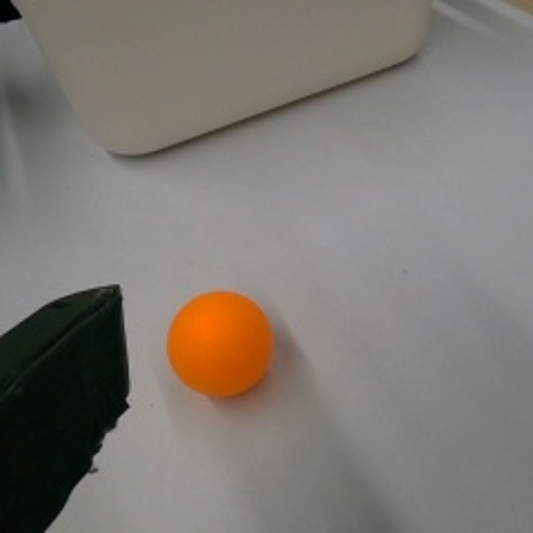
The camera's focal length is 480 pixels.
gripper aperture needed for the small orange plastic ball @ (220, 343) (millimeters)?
roughly 39 millimeters
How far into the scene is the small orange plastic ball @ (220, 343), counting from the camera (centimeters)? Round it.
roughly 17 centimeters
